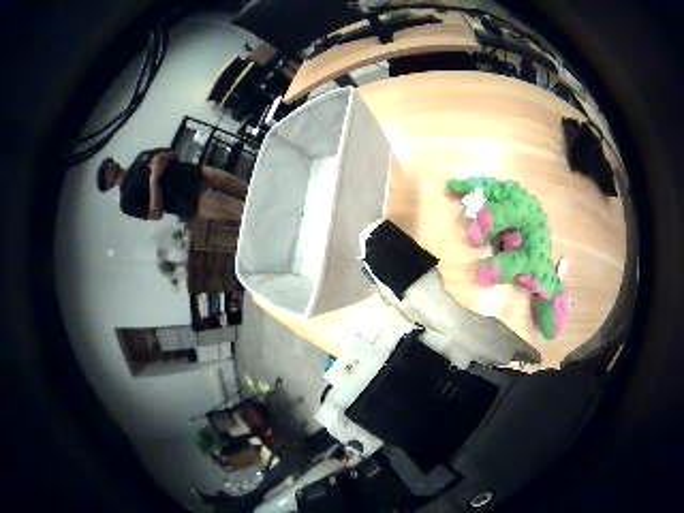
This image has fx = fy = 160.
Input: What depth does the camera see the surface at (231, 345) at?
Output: 2456mm, roughly.
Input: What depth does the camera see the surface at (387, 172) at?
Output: 287mm, roughly.
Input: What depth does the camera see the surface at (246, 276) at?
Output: 311mm, roughly.
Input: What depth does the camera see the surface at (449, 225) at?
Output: 231mm, roughly.
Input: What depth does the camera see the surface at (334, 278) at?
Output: 195mm, roughly.
